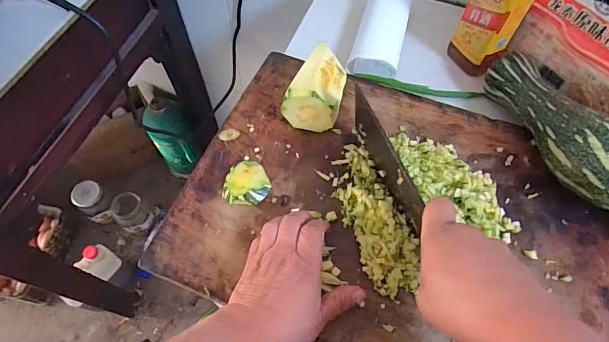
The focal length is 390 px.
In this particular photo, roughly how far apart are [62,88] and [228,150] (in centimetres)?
37.9

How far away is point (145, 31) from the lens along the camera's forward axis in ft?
2.531

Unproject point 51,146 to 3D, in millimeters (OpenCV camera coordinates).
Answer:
(-419, -41, 648)

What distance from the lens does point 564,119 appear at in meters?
0.397

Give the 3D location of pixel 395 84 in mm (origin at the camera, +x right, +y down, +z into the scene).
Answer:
(118, -113, 509)

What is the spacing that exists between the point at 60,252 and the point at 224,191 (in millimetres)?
1077

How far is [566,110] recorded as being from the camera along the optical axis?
40.6cm

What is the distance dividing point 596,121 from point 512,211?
11.7 centimetres

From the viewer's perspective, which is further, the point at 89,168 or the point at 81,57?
the point at 89,168

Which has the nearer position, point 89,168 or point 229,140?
point 229,140

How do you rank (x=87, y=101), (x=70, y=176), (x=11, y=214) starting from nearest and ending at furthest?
(x=11, y=214) < (x=87, y=101) < (x=70, y=176)

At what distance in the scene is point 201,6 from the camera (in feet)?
2.753

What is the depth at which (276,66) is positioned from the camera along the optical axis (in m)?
0.508

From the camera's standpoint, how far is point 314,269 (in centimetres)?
34.1

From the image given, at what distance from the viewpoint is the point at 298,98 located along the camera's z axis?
1.365 ft

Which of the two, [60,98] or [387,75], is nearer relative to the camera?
[387,75]

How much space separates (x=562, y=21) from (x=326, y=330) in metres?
0.428

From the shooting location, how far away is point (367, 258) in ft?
1.262

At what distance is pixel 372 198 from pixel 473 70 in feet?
0.876

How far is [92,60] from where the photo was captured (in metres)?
0.667

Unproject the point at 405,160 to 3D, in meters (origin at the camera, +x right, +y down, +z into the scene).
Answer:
(0.105, -0.011, 0.408)

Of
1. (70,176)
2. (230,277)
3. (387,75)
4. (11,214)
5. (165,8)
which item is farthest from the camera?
(70,176)

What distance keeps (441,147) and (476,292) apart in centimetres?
23.6
